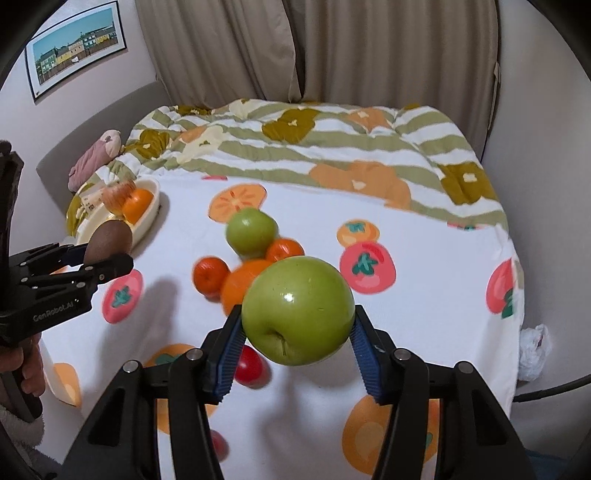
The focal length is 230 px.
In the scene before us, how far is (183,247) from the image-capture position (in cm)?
26.7

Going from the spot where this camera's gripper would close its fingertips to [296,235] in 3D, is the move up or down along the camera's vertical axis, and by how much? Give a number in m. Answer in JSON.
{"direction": "up", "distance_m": 0.055}

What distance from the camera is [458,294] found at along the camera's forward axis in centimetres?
18.4

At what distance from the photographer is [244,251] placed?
0.22 m

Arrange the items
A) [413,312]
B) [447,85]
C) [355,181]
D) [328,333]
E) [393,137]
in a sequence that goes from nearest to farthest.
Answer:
[328,333]
[413,312]
[355,181]
[393,137]
[447,85]

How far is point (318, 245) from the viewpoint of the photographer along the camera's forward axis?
244 mm

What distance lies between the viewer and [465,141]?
0.61 meters

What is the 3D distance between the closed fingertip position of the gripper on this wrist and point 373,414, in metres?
0.11

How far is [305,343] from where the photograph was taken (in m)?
0.09

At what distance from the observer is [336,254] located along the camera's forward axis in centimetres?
23.5

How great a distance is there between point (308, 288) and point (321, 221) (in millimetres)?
184

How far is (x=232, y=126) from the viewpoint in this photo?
0.91m

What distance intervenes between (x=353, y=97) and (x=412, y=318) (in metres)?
1.24

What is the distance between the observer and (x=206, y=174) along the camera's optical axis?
0.74m

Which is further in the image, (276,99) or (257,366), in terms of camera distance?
(276,99)

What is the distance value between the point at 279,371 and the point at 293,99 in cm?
124.9

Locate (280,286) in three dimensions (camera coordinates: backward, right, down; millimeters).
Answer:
(-93, -6, 14)

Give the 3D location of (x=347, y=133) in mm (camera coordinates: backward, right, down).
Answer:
(-683, 178, -407)

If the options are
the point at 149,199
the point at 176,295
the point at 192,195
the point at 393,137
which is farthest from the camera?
the point at 393,137

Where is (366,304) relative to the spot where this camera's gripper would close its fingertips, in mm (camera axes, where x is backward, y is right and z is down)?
(-67, 64, 11)

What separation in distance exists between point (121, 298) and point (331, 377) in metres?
0.27

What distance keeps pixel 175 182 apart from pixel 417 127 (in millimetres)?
889

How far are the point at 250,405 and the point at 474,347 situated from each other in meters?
0.20

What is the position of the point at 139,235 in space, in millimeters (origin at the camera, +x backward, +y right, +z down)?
(-269, -225, -24)

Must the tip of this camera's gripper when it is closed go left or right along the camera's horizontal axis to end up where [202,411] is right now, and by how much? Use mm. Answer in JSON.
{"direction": "left", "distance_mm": 28}

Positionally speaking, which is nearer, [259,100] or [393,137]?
[393,137]
